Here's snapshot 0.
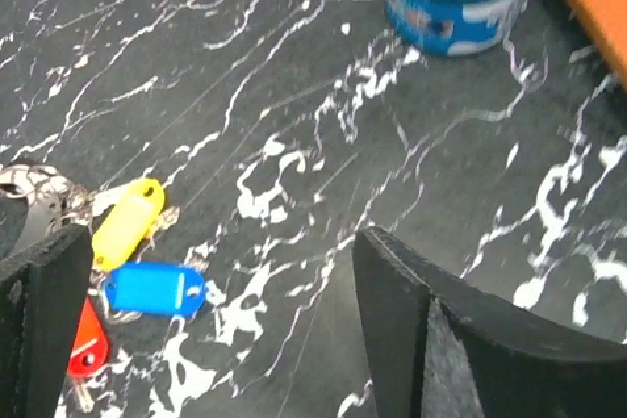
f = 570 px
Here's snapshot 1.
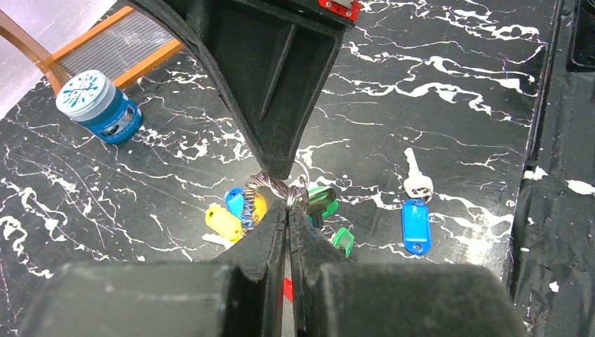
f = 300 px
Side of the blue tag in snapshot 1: right.
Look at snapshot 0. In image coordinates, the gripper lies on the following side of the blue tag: right.
